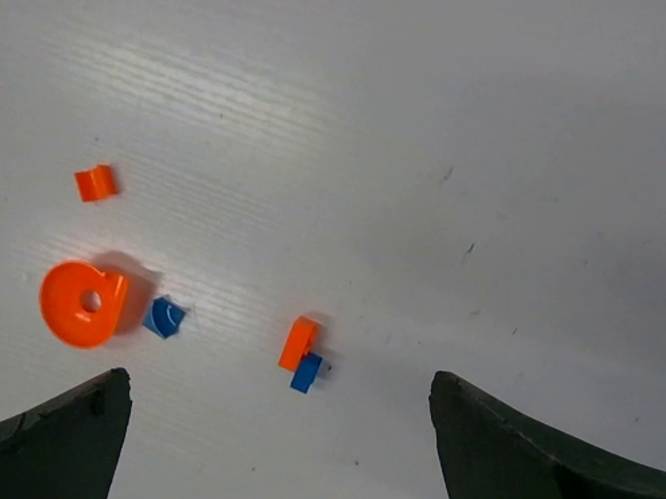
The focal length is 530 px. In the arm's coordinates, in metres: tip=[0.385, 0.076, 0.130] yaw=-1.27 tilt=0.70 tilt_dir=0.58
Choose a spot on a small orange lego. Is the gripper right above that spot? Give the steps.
Small orange lego: at (96, 186)
Spot straight below the gripper: (341, 306)
Gap right in the image ≈ -0.126 m
Gap up in the image ≈ 0.060 m
Image right, in the arm's axes = (cos(yaw), sin(yaw)) = (cos(-1.27), sin(-1.27)) = (0.296, -0.955)
Image up, in the arm's axes = (-sin(yaw), cos(yaw)) = (0.955, 0.296)
Move = gap right × image right + gap up × image up = -0.126 × (0.296, -0.955) + 0.060 × (0.955, 0.296) = (0.020, 0.138) m
Goal = tip + move = (0.385, 0.076) + (0.020, 0.138) = (0.405, 0.214) m
Distance to move = √(0.020² + 0.138²) = 0.139 m
Lined up (within 0.02 m)? 0.139 ≥ 0.02, so no
